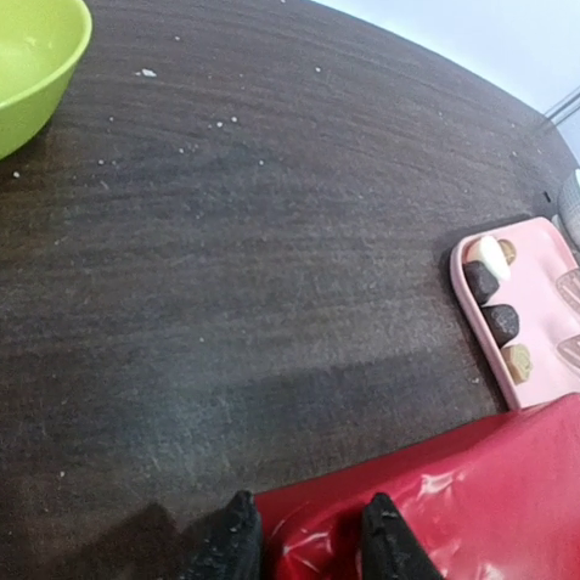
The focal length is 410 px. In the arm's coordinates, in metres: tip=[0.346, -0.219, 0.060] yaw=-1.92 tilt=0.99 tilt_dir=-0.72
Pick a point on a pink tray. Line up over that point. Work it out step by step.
Pink tray: at (548, 321)
Going straight down, the gripper lands at: (312, 512)
Gap right in the picture ~ 0.259 m
Gap up in the picture ~ 0.128 m
Picture right, in the arm's axes = (cos(yaw), sin(yaw)) = (cos(-1.92), sin(-1.92)) = (-0.342, -0.940)
Picture up, in the arm's axes = (-sin(yaw), cos(yaw)) = (0.940, -0.342)
Move = gap right * picture right + gap up * picture up = 0.259 * (-0.342, -0.940) + 0.128 * (0.940, -0.342) = (0.032, -0.287) m
Goal = tip + move = (0.346, -0.219) + (0.032, -0.287) = (0.378, -0.506) m
Distance to move = sqrt(0.032**2 + (-0.287)**2) = 0.289 m
Lined up to begin with (within 0.02 m)? 0.289 >= 0.02, so no
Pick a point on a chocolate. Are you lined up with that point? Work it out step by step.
Chocolate: at (482, 282)
Going straight down, the gripper lands at: (312, 512)
Gap right in the picture ~ 0.144 m
Gap up in the picture ~ 0.125 m
Picture right, in the arm's axes = (cos(yaw), sin(yaw)) = (cos(-1.92), sin(-1.92)) = (-0.342, -0.940)
Picture up, in the arm's axes = (-sin(yaw), cos(yaw)) = (0.940, -0.342)
Move = gap right * picture right + gap up * picture up = 0.144 * (-0.342, -0.940) + 0.125 * (0.940, -0.342) = (0.068, -0.178) m
Goal = tip + move = (0.346, -0.219) + (0.068, -0.178) = (0.414, -0.397) m
Distance to move = sqrt(0.068**2 + (-0.178)**2) = 0.191 m
Lined up (within 0.02 m)? 0.191 >= 0.02, so no
